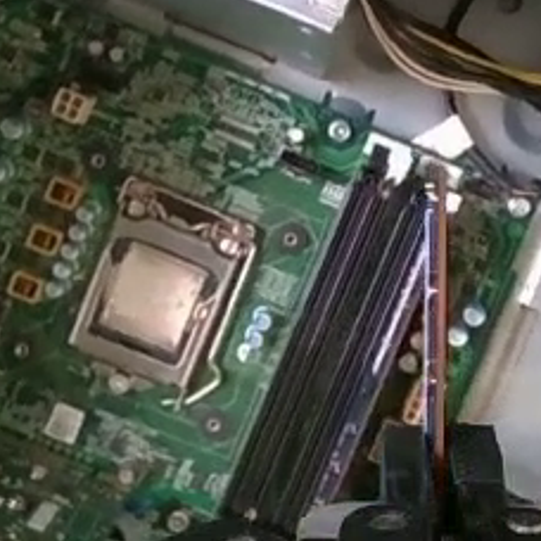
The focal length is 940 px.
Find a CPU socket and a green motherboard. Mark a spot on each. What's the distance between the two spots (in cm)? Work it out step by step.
CPU socket: at (176, 259), depth ~ 34.0 cm
Green motherboard: at (74, 255), depth ~ 33.5 cm
Difference in the image plane ~ 3.6 cm
Depth difference = 34.0 - 33.5 = 0.5 cm
Total distance = sqrt(difference in the image plane**2 + depth difference**2) = sqrt(3.6**2 + 0.5**2) = 3.6 cm
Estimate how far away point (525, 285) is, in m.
0.361
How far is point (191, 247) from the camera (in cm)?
34.0
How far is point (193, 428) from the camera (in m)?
0.350
